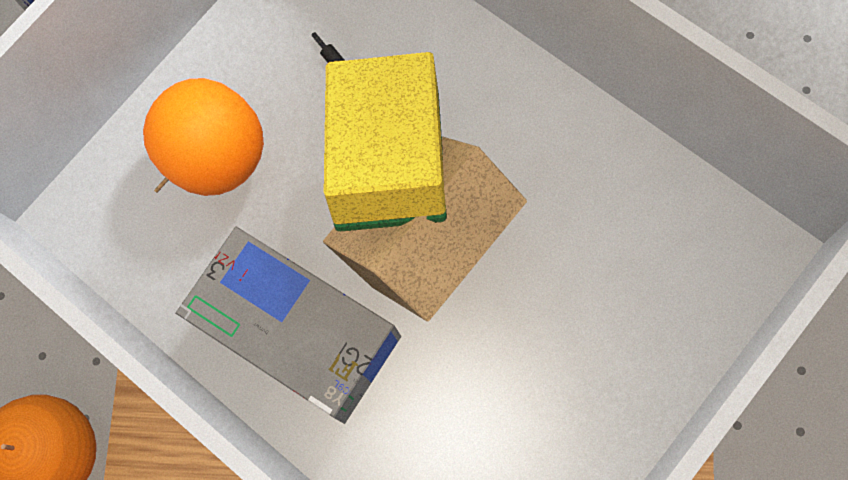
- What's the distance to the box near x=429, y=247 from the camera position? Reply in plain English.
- It's 537 mm away.
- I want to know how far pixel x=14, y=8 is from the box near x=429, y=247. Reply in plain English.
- About 341 mm apart.
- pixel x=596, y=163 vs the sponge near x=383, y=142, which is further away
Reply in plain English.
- Pixel x=596, y=163 is the farther one.
